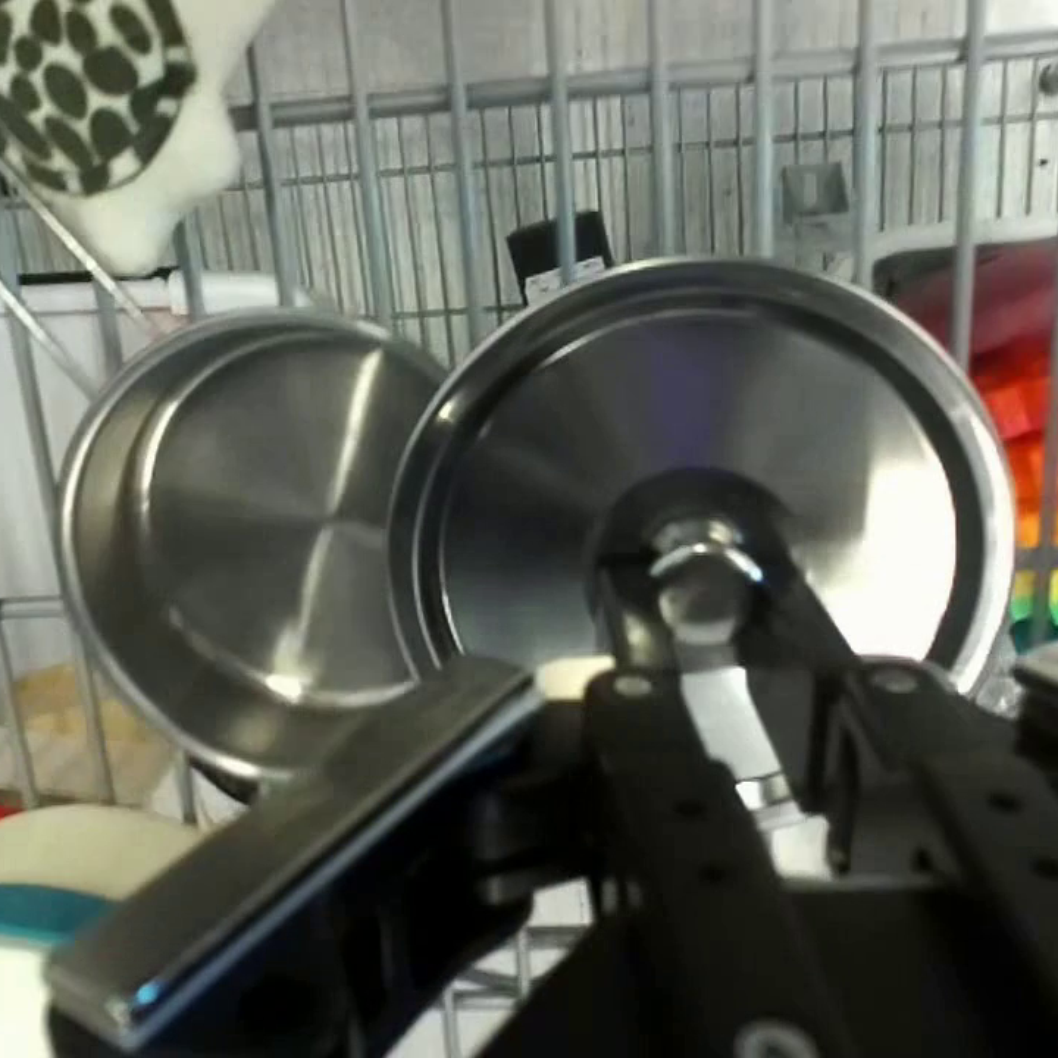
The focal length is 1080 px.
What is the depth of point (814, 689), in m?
0.13
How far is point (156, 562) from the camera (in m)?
0.22
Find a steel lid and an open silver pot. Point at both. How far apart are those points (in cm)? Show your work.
Steel lid: at (531, 426), depth: about 18.0 cm
Open silver pot: at (244, 545), depth: about 21.7 cm
Offset in the image plane: about 6.1 cm
Depth offset = 21.7 - 18.0 = 3.7 cm
Total distance = sqrt(offset in the image plane^2 + depth offset^2) = sqrt(6.1^2 + 3.7^2) = 7.1 cm
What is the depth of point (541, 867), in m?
0.12
